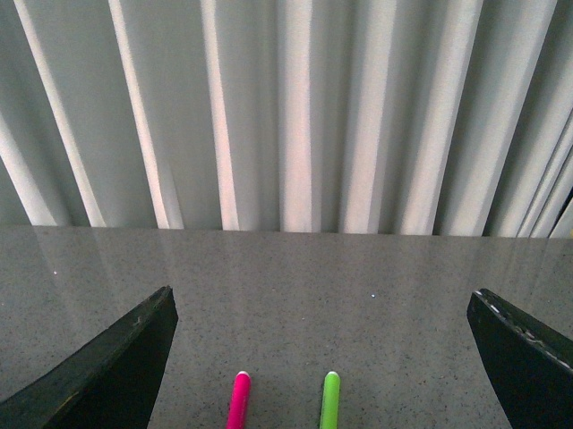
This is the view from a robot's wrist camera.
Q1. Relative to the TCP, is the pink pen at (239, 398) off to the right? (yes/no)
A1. No.

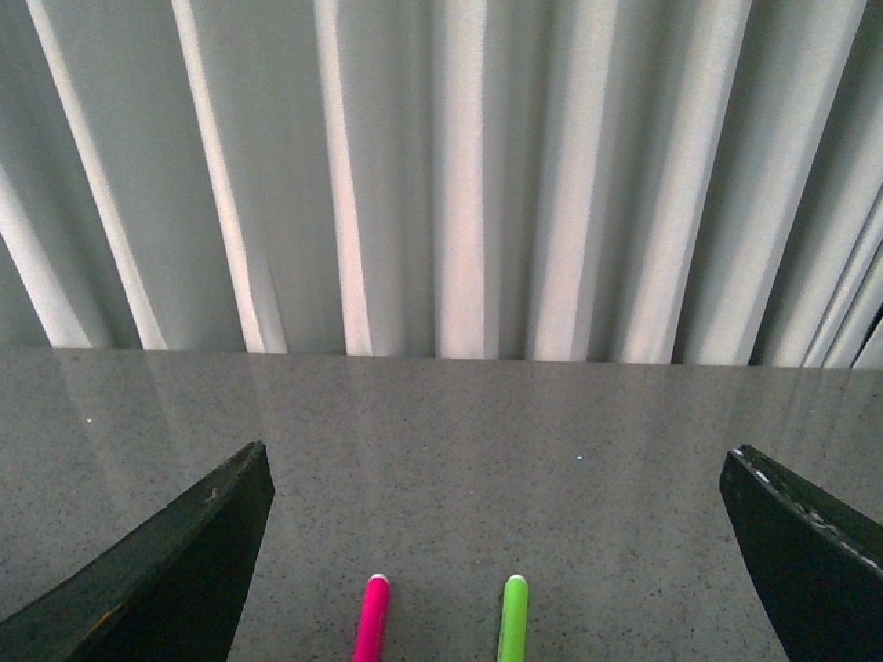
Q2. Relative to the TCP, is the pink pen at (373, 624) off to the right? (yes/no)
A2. No.

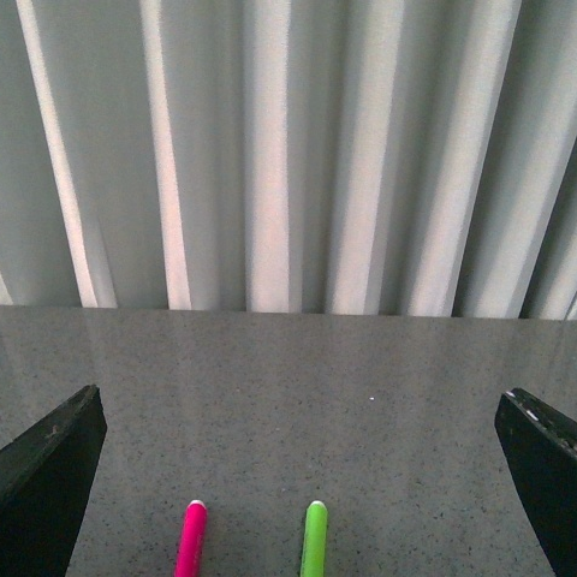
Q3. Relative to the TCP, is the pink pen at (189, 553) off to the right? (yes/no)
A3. No.

